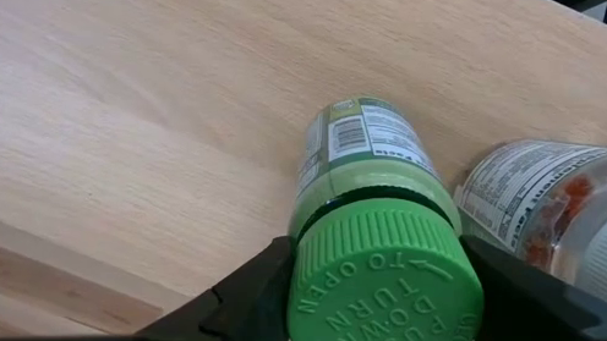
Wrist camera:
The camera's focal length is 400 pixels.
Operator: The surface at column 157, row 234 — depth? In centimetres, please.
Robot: 20.3 cm or so.
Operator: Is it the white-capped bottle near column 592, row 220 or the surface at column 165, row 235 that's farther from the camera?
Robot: The surface at column 165, row 235, it's more distant.
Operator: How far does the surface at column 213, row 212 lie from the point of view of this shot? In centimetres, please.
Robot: The depth is 19.7 cm.
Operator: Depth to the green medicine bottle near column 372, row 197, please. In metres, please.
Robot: Close to 0.093 m.
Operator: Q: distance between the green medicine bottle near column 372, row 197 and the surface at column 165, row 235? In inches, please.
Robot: Straight line: 5.5 in.
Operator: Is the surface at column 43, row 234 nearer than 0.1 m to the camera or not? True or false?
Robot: False
